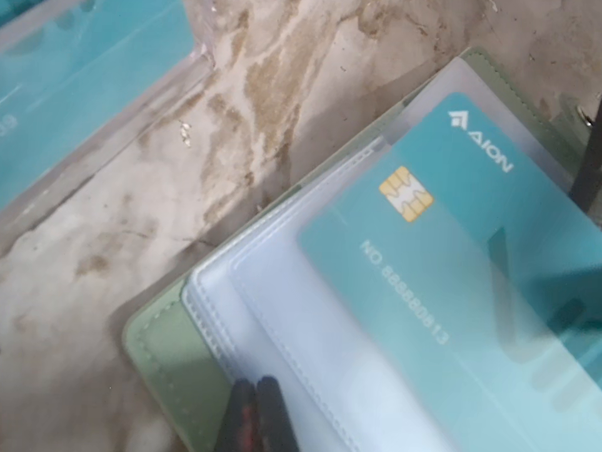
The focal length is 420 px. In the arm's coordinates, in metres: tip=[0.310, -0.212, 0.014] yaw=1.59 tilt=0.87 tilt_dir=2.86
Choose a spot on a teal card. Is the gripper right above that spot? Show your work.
Teal card: at (474, 267)
Where the gripper would land: (239, 407)
Error right in the picture ≈ 0.045 m
Error up in the picture ≈ 0.028 m
Picture right, in the arm's axes = (cos(yaw), sin(yaw)) = (cos(1.59), sin(1.59)) = (-0.019, 1.000)
Picture up, in the arm's axes = (-sin(yaw), cos(yaw)) = (-1.000, -0.019)
Move = error right × picture right + error up × picture up = 0.045 × (-0.019, 1.000) + 0.028 × (-1.000, -0.019) = (-0.029, 0.044) m
Goal = tip + move = (0.310, -0.212) + (-0.029, 0.044) = (0.281, -0.168) m
Distance to move = √((-0.029)² + 0.044²) = 0.053 m
Lined up (within 0.02 m)? 0.053 ≥ 0.02, so no
